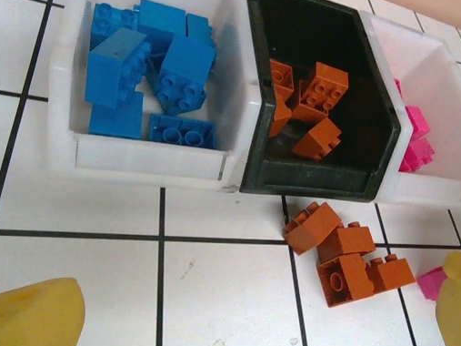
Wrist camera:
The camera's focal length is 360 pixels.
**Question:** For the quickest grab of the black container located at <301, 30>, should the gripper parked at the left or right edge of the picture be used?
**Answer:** right

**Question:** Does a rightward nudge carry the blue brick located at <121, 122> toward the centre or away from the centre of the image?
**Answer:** toward the centre

